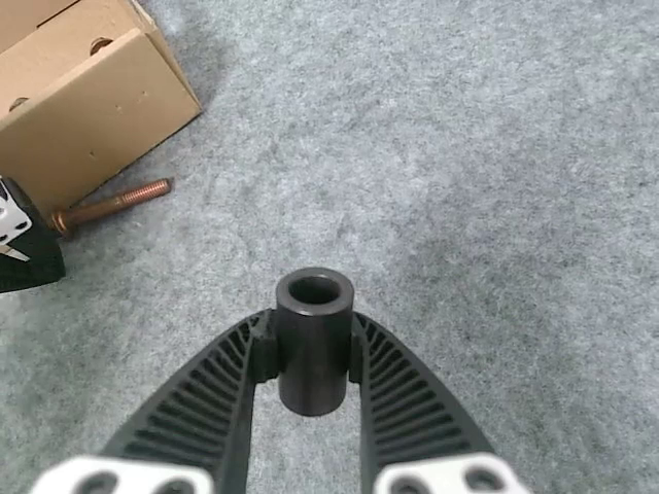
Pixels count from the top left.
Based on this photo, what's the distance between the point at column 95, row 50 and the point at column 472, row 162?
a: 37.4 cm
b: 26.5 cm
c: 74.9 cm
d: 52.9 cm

b

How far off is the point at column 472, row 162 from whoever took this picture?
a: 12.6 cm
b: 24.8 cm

b

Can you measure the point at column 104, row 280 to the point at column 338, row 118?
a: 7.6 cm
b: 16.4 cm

b

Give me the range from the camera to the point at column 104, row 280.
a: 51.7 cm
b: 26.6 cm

b

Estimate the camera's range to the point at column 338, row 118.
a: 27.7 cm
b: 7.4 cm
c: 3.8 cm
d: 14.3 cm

a

